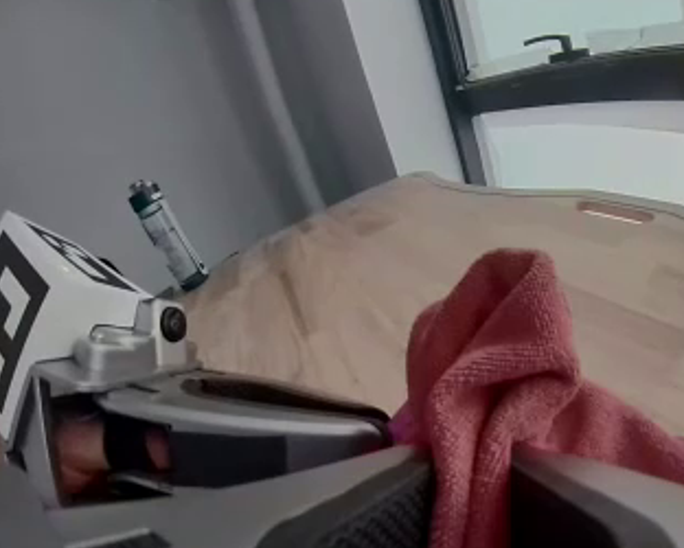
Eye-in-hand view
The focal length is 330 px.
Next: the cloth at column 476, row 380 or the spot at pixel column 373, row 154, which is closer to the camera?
the cloth at column 476, row 380
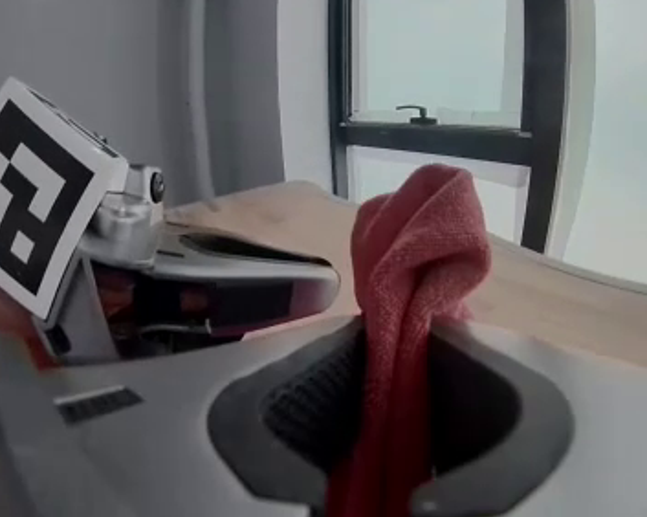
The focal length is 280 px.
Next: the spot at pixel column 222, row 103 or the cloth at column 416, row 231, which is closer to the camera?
the cloth at column 416, row 231
